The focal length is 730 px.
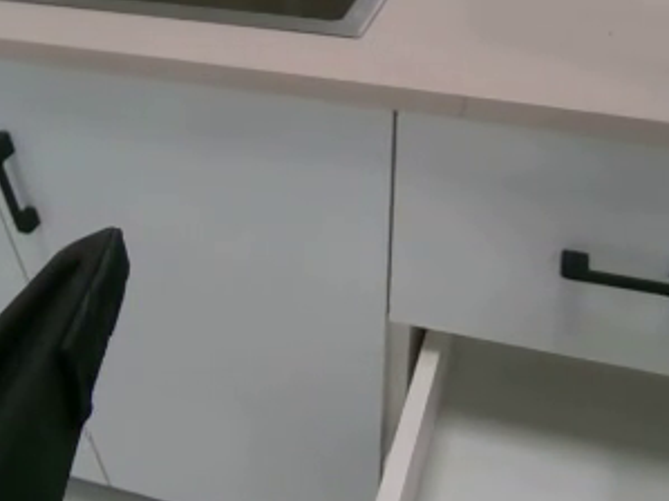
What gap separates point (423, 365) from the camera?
2.142ft

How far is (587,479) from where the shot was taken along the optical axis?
28.01 inches

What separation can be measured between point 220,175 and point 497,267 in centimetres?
23.4

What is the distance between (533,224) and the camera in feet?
1.791

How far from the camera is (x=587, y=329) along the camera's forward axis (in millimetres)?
589

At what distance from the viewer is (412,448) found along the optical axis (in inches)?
23.26

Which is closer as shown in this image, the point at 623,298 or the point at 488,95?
the point at 488,95

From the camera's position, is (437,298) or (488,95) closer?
(488,95)

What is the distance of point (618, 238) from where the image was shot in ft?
1.747

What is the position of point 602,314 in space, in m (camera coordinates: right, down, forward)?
(0.214, 0.052, 0.576)

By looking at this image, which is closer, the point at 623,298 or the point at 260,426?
the point at 623,298

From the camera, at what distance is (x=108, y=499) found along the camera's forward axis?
1.036 m

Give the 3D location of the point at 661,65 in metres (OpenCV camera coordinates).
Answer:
(0.230, -0.129, 0.519)

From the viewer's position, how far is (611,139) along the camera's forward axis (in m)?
0.489

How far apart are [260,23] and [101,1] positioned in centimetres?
14.4

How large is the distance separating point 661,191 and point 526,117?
11.2cm

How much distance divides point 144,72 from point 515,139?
270 millimetres

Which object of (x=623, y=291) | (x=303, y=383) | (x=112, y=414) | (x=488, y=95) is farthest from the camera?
(x=112, y=414)

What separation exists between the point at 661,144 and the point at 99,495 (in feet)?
2.947

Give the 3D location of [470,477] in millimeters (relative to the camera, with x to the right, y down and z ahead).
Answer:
(136, 227, 714)

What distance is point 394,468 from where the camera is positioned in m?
0.576

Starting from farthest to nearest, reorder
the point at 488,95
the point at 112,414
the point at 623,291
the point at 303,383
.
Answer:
1. the point at 112,414
2. the point at 303,383
3. the point at 623,291
4. the point at 488,95

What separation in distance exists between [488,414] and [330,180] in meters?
0.345
